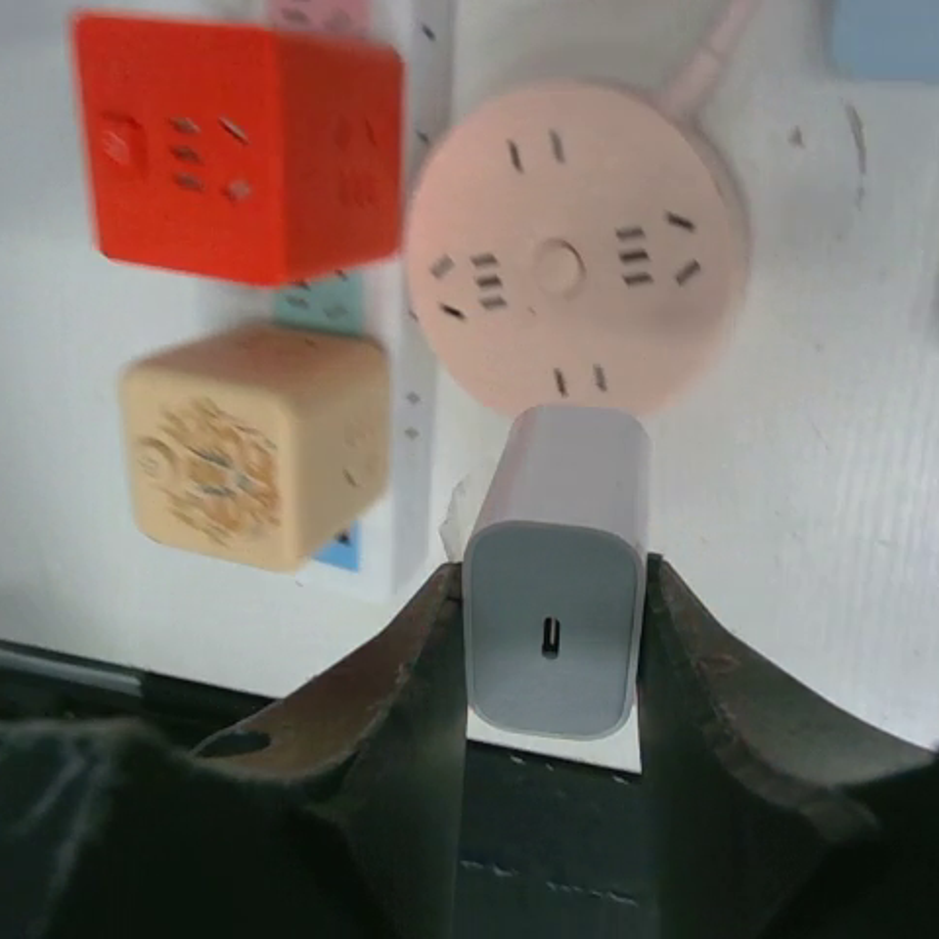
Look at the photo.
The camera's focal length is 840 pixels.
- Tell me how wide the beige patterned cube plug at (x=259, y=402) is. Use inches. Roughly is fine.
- 3 inches
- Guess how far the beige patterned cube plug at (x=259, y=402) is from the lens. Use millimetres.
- 220 millimetres
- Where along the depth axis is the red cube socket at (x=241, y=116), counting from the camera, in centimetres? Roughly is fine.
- 19 centimetres
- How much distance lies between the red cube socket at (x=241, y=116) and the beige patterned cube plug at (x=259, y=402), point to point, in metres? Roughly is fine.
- 0.07 metres
